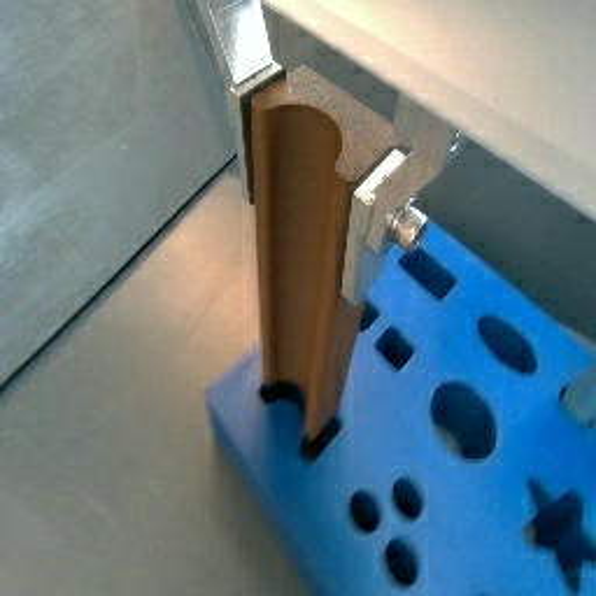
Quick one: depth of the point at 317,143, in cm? About 12.6 cm.
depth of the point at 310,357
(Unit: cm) About 18.9 cm.
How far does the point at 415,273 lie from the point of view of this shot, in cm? About 32.5 cm.
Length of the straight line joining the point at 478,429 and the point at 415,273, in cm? About 11.4 cm.
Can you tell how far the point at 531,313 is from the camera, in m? About 0.283 m.
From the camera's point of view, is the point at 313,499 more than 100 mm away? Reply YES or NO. YES.
